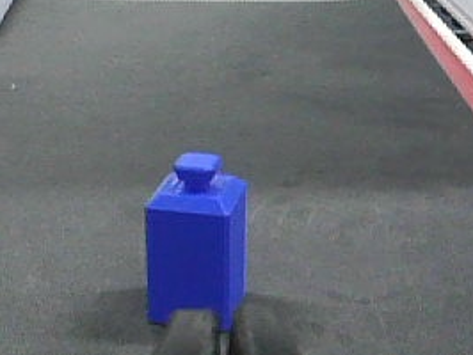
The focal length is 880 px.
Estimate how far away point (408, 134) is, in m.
0.759
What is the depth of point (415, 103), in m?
0.838
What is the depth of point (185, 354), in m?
0.106
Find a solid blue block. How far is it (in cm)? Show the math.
Pixel: (196, 213)
Edge pixels: (146, 240), (243, 241)
Span in the image = √((243 − 146)² + (241 − 240)²) = 97 px
Actual span ≈ 5.1 cm
Distance from the camera = focal length × actual span ÷ span in the image = 880 × 5.1 ÷ 97 = 46.3 cm
